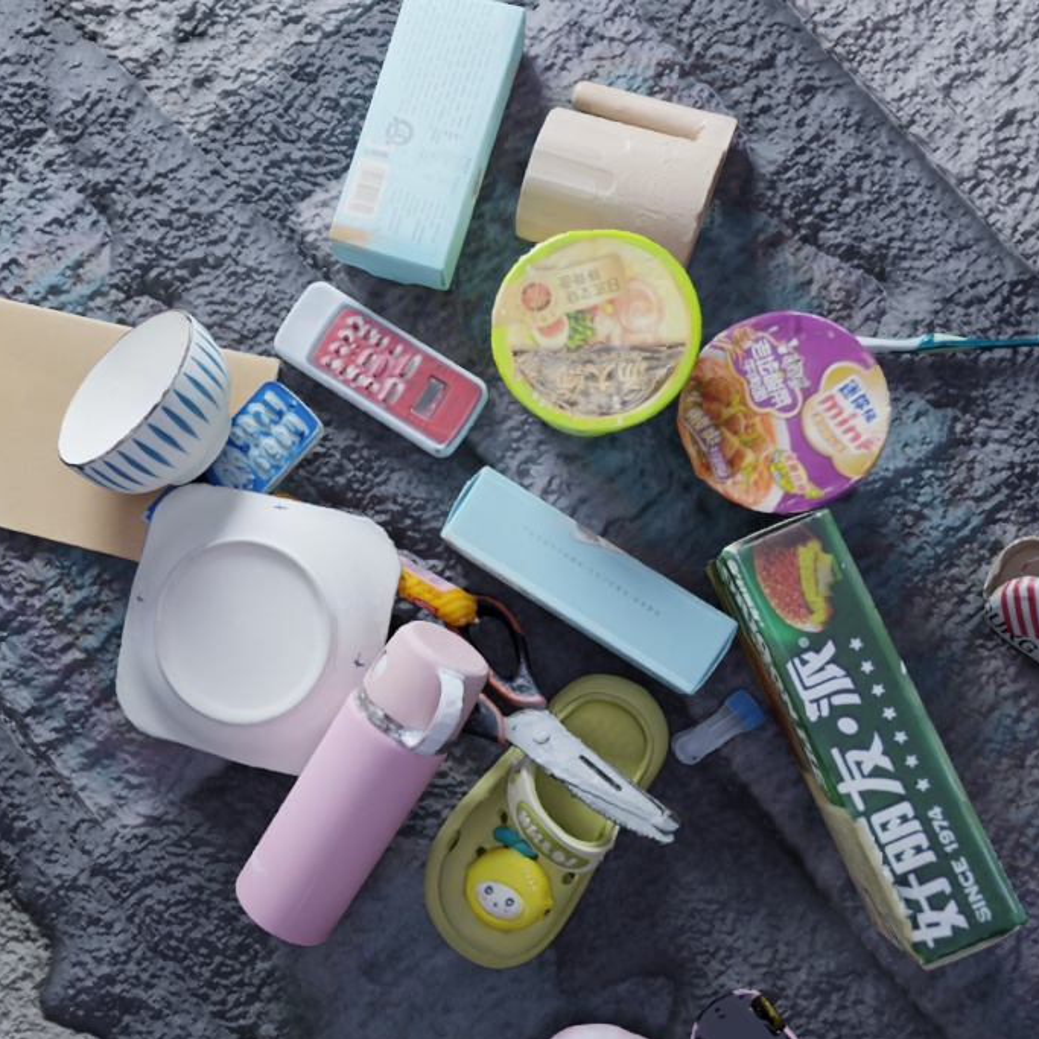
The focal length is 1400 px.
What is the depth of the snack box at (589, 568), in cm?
81.9
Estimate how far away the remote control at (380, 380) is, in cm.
87.3
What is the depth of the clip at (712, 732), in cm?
83.1
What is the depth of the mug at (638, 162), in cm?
83.9
